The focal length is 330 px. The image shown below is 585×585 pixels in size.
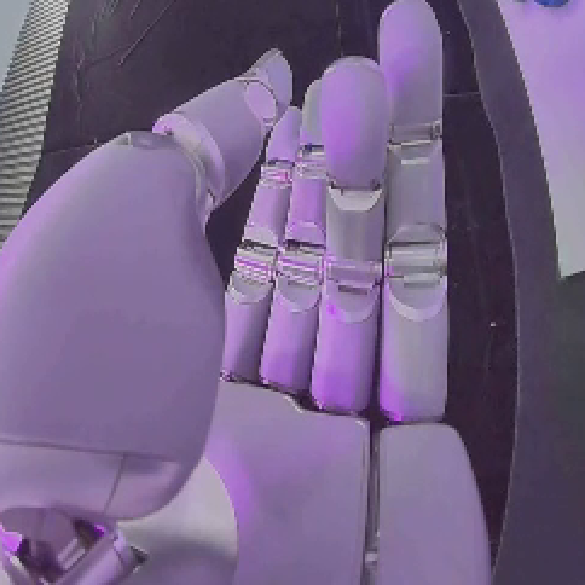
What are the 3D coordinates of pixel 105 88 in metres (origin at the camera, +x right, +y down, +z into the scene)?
(-0.578, -0.506, 0.819)

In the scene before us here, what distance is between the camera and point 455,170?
672 millimetres

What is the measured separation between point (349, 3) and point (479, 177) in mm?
461

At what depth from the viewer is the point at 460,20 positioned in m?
0.671

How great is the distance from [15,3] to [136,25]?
1074 mm

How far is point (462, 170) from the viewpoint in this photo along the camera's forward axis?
66.9 cm

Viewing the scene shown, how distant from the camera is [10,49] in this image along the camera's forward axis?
94.0 centimetres

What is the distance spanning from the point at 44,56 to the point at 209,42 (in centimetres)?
79.8

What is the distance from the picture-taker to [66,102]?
2.769ft

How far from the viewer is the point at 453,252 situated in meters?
0.660

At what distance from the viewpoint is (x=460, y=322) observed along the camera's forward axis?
2.144 ft

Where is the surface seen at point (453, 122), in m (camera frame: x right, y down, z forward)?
(0.383, -0.282, 0.682)

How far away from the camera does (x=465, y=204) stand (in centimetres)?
66.4

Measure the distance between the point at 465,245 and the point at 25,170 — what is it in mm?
1315

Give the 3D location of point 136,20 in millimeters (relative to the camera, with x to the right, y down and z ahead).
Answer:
(-488, -712, 823)

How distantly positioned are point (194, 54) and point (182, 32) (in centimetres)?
9.2

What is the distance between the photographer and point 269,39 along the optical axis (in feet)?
2.425

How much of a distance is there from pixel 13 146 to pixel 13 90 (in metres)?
0.271
